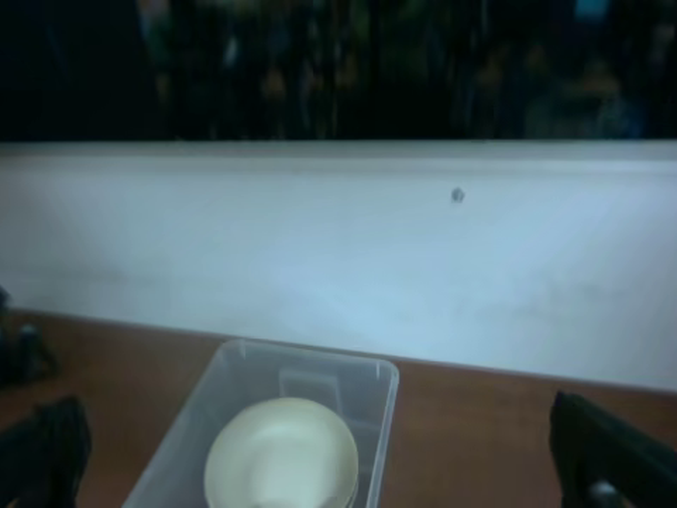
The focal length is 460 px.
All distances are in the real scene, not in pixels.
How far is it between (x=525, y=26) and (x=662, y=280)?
1.299 feet

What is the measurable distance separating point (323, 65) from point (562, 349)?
1.887 feet

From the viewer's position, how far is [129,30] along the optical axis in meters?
0.63

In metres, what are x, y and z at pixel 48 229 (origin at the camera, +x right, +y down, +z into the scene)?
(-0.585, -0.050, 0.883)

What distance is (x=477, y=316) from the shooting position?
763 mm

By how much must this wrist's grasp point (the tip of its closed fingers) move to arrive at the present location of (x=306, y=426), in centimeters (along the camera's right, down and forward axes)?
(-4.1, 22.0, 57.8)

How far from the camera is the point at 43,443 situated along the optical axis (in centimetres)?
7.8

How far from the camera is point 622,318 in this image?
70.1 centimetres

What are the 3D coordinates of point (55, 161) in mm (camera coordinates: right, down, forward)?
(-508, -166, 785)

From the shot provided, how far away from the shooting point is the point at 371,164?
0.66 metres

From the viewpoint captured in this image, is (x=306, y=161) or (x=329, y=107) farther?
(x=306, y=161)

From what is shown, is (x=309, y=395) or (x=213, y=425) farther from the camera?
(x=309, y=395)

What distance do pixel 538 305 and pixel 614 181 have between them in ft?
0.71

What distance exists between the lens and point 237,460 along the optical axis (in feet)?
2.09

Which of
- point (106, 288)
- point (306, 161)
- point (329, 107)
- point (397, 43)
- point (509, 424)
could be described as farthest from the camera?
point (106, 288)

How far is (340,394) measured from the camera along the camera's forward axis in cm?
71.2

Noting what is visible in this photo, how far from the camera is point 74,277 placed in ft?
3.11

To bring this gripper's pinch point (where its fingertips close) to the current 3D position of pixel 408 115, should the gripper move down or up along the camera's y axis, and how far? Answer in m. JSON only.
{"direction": "up", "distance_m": 0.219}

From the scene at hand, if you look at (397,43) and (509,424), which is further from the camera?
(509,424)

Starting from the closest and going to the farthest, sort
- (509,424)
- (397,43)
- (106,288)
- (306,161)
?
(397,43), (306,161), (509,424), (106,288)

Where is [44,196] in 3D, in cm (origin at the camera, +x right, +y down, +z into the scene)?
(-56.4, -10.9, 83.7)

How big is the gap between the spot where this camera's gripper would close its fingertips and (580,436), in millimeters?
50

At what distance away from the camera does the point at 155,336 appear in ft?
3.08

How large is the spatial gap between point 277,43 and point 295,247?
1.046ft

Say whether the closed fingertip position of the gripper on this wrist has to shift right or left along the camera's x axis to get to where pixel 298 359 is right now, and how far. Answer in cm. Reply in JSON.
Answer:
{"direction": "left", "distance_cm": 5.5}

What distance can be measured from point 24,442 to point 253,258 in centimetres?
73.7

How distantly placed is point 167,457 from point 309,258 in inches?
14.52
